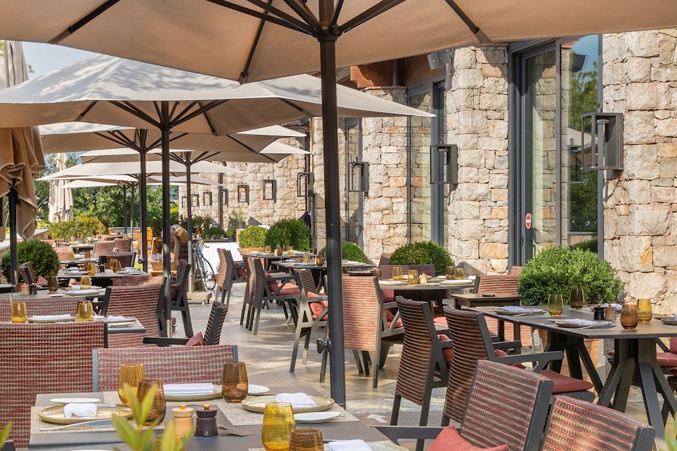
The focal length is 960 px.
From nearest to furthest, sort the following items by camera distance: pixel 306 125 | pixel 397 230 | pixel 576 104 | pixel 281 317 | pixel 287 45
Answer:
pixel 287 45
pixel 576 104
pixel 281 317
pixel 397 230
pixel 306 125

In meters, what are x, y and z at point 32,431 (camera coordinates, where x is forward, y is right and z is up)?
(2.91, -0.94, -0.63)

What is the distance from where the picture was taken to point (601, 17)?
422 cm

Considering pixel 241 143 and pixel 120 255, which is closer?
pixel 241 143

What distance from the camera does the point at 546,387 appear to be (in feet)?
9.79

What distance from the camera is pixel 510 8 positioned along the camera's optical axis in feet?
14.3

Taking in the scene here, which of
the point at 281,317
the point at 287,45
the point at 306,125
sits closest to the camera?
the point at 287,45

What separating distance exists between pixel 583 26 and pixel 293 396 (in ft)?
7.11

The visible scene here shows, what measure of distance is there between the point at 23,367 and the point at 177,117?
380cm

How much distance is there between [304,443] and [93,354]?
1.75 metres

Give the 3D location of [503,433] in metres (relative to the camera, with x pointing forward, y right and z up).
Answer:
(3.13, 0.53, -0.67)

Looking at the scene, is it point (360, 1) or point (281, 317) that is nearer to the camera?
point (360, 1)

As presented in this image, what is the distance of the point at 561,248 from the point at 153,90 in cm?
318

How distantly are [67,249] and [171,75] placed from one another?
10052 mm

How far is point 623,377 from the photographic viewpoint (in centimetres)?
544

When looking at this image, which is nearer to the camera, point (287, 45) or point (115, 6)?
point (115, 6)

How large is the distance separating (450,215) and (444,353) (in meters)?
6.51

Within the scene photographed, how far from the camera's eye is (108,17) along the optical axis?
4175mm

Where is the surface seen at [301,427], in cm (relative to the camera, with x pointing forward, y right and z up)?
(304, -12, -64)

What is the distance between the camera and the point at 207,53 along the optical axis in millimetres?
4912

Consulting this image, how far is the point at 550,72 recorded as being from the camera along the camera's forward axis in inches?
424

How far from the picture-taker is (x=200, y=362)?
3.88m

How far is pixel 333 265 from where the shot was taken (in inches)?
155
